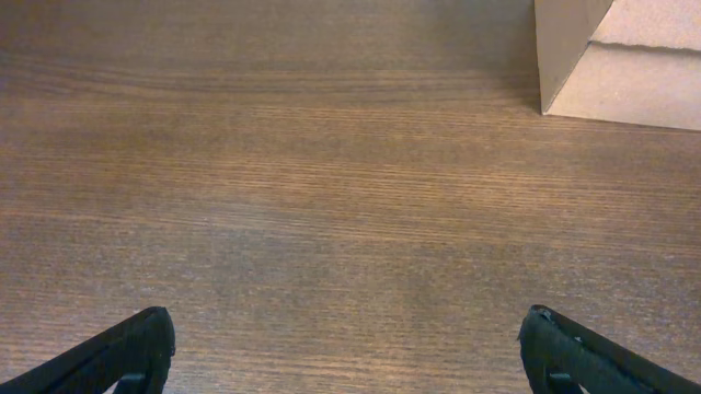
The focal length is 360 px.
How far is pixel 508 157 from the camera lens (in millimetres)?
222

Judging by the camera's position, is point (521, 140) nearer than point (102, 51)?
Yes

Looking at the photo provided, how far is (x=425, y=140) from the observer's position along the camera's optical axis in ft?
0.760

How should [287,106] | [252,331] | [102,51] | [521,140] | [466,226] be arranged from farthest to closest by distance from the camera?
1. [102,51]
2. [287,106]
3. [521,140]
4. [466,226]
5. [252,331]

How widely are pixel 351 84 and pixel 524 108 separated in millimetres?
121

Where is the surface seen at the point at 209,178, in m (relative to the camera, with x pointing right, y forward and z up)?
(-0.091, 0.227, 0.012)

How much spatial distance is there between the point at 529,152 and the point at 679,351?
0.405ft

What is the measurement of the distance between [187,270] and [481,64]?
24.2 centimetres

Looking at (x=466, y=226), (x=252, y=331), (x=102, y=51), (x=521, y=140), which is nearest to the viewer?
(x=252, y=331)

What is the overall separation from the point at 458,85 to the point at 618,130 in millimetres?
106

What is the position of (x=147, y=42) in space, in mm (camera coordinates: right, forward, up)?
(-171, 294, 130)

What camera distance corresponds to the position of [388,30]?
0.933ft

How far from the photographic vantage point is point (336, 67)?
10.55 inches

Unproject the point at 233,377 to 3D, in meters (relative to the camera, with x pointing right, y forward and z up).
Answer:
(-0.057, 0.171, -0.087)

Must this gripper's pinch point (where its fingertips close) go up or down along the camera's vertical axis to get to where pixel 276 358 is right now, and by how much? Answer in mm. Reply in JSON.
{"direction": "down", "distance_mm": 45}

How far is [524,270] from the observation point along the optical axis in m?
0.188

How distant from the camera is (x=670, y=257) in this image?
0.187 m

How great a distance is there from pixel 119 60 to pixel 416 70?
0.237 meters

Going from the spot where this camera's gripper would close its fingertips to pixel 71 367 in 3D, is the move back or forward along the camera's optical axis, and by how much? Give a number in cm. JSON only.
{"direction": "back", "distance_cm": 3.2}

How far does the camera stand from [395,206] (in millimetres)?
211

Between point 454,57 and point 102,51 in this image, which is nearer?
point 454,57

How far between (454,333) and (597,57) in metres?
0.164

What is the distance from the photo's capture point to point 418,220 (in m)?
0.205

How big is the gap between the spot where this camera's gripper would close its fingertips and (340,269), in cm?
9.9

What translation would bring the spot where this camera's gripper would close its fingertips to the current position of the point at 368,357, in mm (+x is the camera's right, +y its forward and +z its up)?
(9, 77, -44)

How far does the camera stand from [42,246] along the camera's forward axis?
210 mm

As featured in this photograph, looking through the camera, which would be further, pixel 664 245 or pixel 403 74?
pixel 403 74
